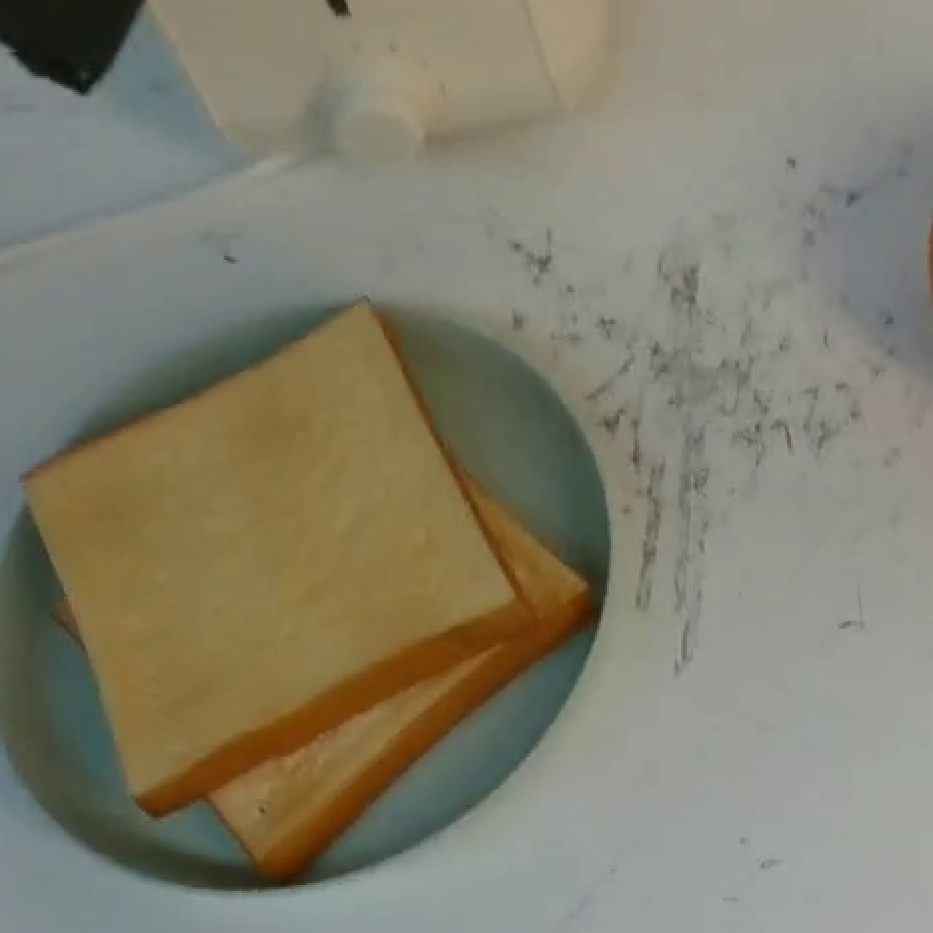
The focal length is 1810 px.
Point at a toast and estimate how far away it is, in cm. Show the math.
Pixel: (283, 575)
Edge pixels: (86, 648), (448, 463)
Apparent size = √((448 − 86)² + (648 − 463)²) = 407 px
True size ≈ 11.2 cm
Distance = focal length × true size / apparent size = 1810 × 11.2 / 407 = 49.8 cm
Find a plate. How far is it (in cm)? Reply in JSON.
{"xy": [513, 435], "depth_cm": 53.5}
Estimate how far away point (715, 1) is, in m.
0.592
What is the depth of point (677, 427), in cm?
53.0
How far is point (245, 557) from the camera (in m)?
0.501
